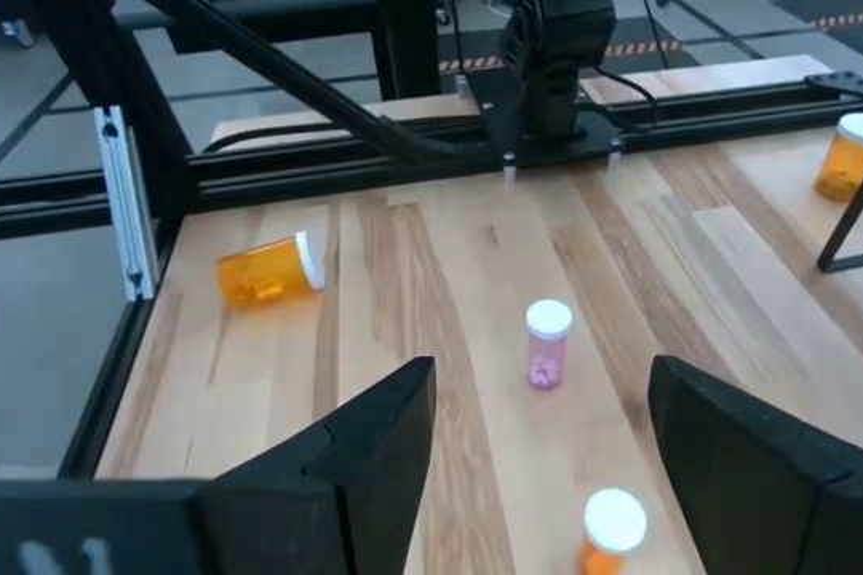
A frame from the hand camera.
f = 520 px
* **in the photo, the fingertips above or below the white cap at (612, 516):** above
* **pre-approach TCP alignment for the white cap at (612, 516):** 3.9 cm to the right and 11.3 cm down
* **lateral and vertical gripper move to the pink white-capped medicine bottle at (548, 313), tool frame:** 1.9 cm to the right and 6.3 cm down
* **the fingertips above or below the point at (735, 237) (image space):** below
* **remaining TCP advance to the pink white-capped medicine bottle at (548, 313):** 18.2 cm
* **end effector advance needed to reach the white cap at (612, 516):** 7.7 cm
